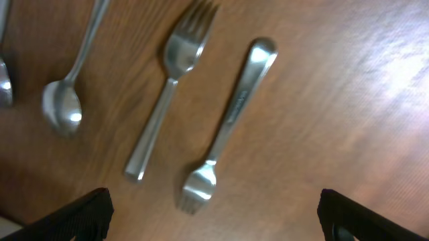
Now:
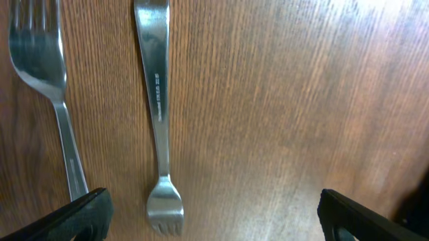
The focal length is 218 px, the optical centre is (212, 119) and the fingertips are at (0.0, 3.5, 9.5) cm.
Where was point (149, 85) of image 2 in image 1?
[235, 95]
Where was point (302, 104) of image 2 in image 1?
[331, 157]
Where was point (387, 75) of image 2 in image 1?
[402, 165]
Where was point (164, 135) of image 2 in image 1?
[226, 134]
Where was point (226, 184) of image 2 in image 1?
[247, 191]
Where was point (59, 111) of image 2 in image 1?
[170, 84]
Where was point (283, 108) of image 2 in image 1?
[317, 154]
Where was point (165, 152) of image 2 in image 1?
[220, 145]
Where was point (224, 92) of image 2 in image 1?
[281, 123]
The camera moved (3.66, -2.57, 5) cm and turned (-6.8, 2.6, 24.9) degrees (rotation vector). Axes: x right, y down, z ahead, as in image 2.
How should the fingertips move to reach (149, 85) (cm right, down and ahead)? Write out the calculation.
Match in image 1: (235, 95)
Lens distortion: small
Without the rotation = (235, 95) rotated by (6.8, -2.6, -24.9) degrees = (208, 64)
Disparity in x = 208 - 149 = 59 px
Pixels from centre = 208 - 212 = -4 px
Depth = (focal length · move right - pixels from centre · move ahead) / disparity = (218 · 3.66 - (-4) · 5) / 59 = (797.88 - (-20)) / 59 = 817.88 / 59 = 13.9 cm
Right of the camera = (x - centre x) · depth / focal length = (149 - 212) · 13.9 / 218 = -4.0 cm
Down from the camera = (y - centre y) · depth / focal length = (85 - 119) · 13.9 / 218 = -2.2 cm
From the fingertips = (right, down, depth) - fingertips = (-4.0, -2.2, 13.9) - (0.0, 3.5, 9.5) = (-4.0, -5.7, 4.4) cm
If I closed now, would that point be between the fingertips? no
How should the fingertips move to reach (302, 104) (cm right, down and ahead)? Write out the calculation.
Match in image 1: (331, 157)
Lens distortion: small
Without the rotation = (331, 157) rotated by (6.8, -2.6, -24.9) degrees = (318, 81)
Disparity in y = 81 - 104 = -23 px
Pixels from centre = 81 - 119 = -38 px
Depth = (focal length · move down - pixels from centre · move ahead) / disparity = (218 · (-2.57) - (-38) · 5) / (-23) = (-560.26 - (-190)) / (-23) = -370.26 / (-23) = 16.1 cm
Right of the camera = (x - centre x) · depth / focal length = (302 - 212) · 16.1 / 218 = 6.6 cm
Down from the camera = (y - centre y) · depth / focal length = (104 - 119) · 16.1 / 218 = -1.1 cm
From the fingertips = (right, down, depth) - fingertips = (6.6, -1.1, 16.1) - (0.0, 3.5, 9.5) = (6.6, -4.6, 6.6) cm
If I closed now, would that point be between the fingertips? no
